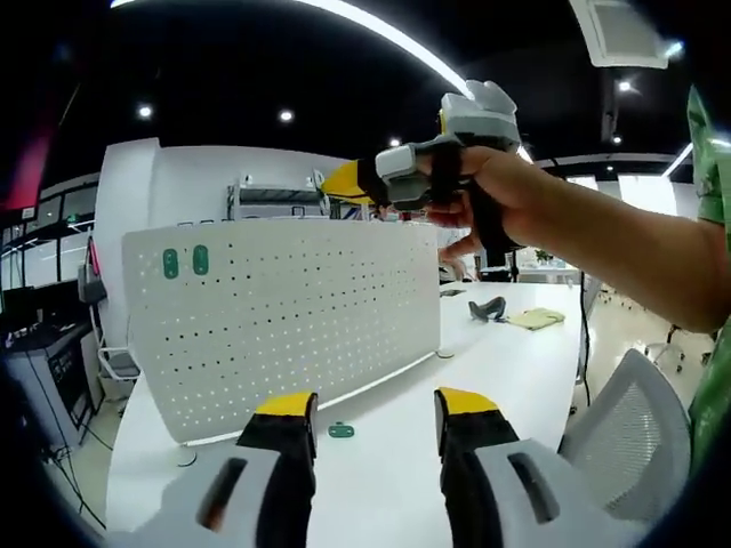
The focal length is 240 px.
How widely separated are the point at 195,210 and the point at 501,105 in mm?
2859

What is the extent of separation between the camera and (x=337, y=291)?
461 mm

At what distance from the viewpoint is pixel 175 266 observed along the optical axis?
271 mm

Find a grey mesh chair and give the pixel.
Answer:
(623, 429)

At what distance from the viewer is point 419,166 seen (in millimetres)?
166

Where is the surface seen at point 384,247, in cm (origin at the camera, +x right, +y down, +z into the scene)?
(2.7, -7.2, 53.6)

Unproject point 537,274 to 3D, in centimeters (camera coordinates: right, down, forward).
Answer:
(234.6, -7.0, 284.8)

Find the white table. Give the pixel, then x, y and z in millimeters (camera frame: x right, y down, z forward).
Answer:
(503, 354), at (377, 216, 598)

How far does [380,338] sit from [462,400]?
1.492 ft

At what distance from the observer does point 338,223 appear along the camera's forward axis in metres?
0.456

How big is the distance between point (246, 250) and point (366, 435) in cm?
36.6

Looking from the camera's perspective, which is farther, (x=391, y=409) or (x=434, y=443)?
(x=391, y=409)

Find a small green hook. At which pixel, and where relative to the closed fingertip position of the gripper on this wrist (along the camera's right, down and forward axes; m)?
(340, 430), offset (-0.050, 0.205, 0.223)

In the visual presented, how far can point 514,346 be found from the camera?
635 millimetres

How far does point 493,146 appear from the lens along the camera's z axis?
0.508ft

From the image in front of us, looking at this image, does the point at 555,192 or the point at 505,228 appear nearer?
the point at 555,192

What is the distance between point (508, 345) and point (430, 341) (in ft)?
0.869

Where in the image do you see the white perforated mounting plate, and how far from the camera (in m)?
(286, 314), 0.394 m

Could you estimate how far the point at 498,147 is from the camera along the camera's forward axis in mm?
156

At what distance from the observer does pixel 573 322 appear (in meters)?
0.702

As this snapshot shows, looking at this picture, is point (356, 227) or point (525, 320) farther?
point (525, 320)
